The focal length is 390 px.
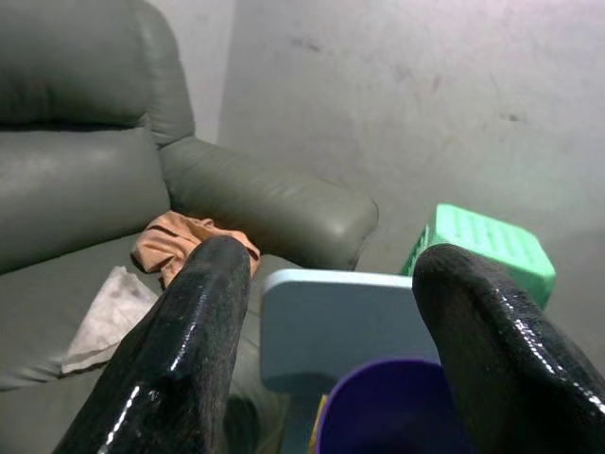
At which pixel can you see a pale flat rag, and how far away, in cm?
(104, 317), 62.4 cm

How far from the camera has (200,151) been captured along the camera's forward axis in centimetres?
102.0

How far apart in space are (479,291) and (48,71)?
975 mm

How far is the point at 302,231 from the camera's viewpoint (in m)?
0.86

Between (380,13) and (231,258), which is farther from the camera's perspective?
(380,13)

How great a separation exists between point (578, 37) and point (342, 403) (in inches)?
39.53

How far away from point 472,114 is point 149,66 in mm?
869

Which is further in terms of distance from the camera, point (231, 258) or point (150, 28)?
point (150, 28)

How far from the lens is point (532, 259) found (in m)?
0.84

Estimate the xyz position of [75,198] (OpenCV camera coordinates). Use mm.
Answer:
(-489, -57, 810)

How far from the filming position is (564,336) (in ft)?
0.21

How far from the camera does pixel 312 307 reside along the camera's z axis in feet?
1.61

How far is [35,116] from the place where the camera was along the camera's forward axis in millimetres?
805

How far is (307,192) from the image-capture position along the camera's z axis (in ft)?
3.04

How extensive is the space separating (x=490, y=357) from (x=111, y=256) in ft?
2.83

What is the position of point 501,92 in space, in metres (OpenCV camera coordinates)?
(0.523, -0.353, 1.011)

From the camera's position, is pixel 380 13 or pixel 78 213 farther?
pixel 380 13

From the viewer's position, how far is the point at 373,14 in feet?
3.74
